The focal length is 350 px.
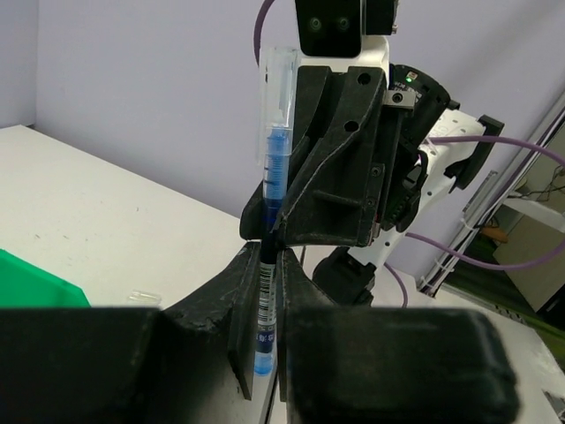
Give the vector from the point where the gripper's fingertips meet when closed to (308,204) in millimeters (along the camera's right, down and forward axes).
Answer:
(18, -22, 11)

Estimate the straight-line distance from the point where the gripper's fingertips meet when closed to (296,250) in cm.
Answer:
60.9

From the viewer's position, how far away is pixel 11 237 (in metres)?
0.499

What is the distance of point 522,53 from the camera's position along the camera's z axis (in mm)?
596

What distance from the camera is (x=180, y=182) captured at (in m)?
0.819

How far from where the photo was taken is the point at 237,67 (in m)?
0.691

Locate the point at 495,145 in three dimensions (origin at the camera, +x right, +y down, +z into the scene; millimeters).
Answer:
(412, -135, 664)

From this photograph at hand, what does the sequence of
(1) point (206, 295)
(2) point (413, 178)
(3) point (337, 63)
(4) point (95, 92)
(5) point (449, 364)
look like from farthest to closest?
(4) point (95, 92), (2) point (413, 178), (3) point (337, 63), (1) point (206, 295), (5) point (449, 364)

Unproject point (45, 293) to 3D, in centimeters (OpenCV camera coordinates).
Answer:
(-25.9, 8.6, 37.4)

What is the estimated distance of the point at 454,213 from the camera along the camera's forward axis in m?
0.738

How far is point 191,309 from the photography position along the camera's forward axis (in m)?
0.079

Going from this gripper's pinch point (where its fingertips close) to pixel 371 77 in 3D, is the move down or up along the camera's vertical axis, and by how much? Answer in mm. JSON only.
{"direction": "up", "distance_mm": 93}

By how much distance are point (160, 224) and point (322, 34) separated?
523mm

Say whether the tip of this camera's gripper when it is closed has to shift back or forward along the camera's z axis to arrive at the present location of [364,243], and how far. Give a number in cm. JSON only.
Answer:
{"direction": "forward", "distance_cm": 5.0}

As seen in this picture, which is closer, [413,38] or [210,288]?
[210,288]

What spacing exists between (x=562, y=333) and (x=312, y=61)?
11.396 feet

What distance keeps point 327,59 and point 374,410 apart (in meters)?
0.231

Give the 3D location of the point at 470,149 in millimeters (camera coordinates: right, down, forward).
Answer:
(258, -89, 470)

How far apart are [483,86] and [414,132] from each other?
47.3 cm

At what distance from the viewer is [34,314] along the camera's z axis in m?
0.034

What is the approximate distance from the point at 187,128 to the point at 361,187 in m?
0.646

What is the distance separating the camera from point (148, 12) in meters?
0.679

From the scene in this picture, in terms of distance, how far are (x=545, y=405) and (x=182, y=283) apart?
0.679m

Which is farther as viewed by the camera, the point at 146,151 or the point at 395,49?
the point at 146,151

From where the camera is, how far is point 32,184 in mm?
618

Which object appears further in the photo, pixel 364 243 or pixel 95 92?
pixel 95 92

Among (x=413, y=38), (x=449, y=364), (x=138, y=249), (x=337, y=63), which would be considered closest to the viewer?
(x=449, y=364)
